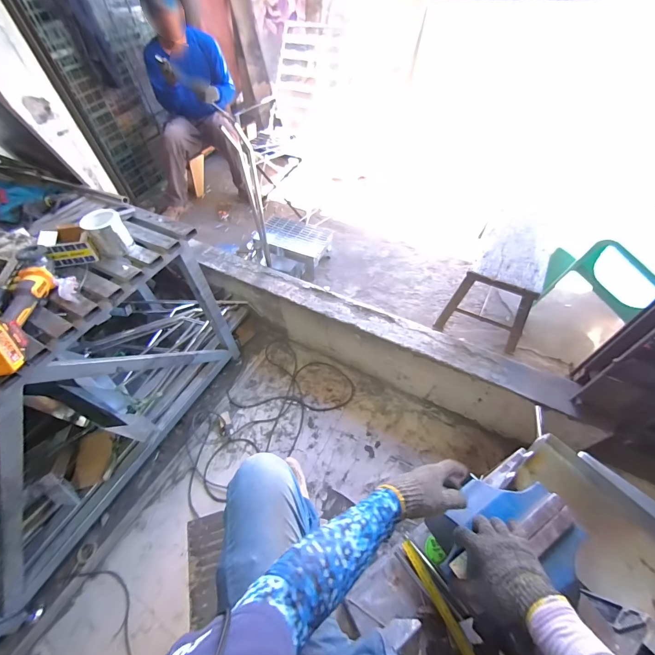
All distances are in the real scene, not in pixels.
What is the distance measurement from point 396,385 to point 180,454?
3.389ft

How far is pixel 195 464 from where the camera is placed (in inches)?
56.26

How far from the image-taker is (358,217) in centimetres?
224.2

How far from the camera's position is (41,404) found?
4.052ft

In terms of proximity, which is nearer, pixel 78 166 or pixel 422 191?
pixel 78 166

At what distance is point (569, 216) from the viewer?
1.984 meters

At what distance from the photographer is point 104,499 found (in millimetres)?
1231

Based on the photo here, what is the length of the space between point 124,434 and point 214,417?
1.220 ft

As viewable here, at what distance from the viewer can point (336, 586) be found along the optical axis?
40.7 cm

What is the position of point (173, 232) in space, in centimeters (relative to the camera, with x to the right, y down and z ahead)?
(-50.8, -31.6, 104.1)

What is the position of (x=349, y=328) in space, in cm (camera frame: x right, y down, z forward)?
(9.8, 0.3, 143.4)

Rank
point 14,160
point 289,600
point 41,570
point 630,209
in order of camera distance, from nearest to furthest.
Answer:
point 289,600, point 41,570, point 14,160, point 630,209

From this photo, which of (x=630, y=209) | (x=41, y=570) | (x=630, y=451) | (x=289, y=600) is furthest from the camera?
(x=630, y=209)

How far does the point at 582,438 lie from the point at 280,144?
206.6cm

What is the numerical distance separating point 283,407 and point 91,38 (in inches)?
79.47

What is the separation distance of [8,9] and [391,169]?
6.337 feet

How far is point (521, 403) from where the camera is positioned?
1.187m

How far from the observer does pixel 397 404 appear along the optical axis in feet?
5.113

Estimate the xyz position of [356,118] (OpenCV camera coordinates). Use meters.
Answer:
(0.195, -1.401, 2.085)

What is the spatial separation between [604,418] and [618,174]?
149.1 cm

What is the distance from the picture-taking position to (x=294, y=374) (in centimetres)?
166.5

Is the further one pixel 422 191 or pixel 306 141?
pixel 422 191

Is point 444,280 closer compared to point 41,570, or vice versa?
point 41,570
